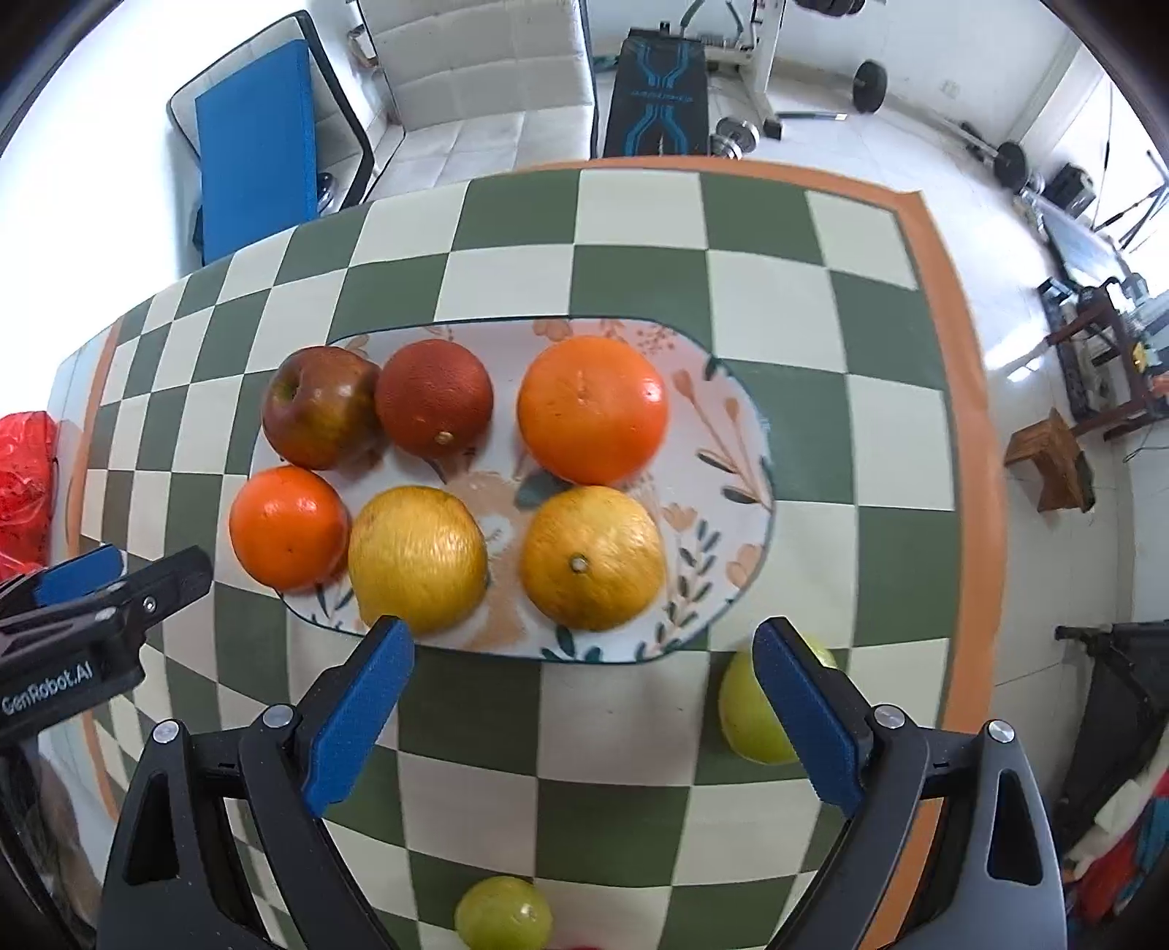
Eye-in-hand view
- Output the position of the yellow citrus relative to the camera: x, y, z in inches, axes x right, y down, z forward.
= -2.5, 1.0, 6.5
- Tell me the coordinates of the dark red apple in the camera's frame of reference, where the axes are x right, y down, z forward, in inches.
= -4.4, -1.5, 6.8
